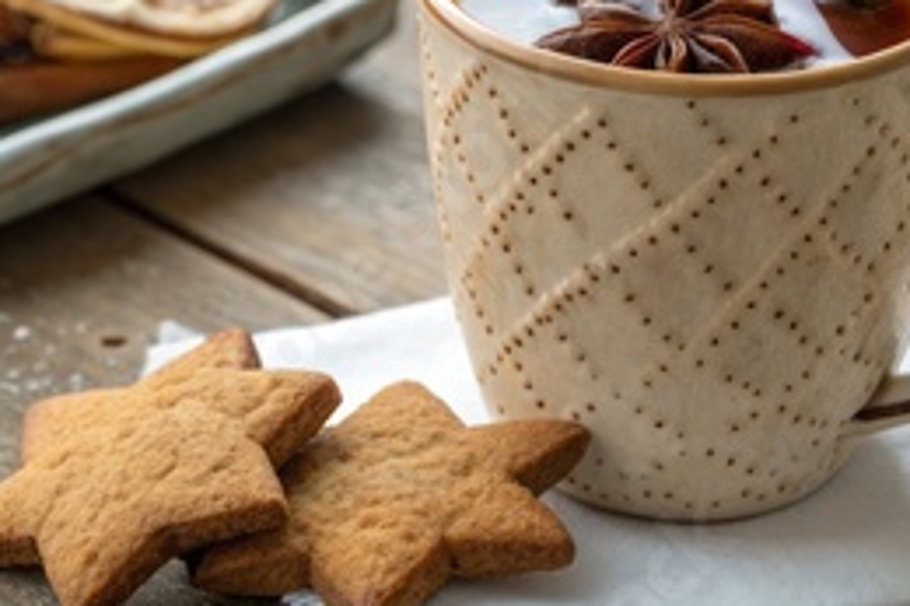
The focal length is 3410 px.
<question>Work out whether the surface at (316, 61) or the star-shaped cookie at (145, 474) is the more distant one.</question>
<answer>surface at (316, 61)</answer>
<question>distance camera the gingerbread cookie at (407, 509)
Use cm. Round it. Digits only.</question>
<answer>50</answer>
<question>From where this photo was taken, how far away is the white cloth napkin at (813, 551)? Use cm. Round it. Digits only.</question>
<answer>51</answer>
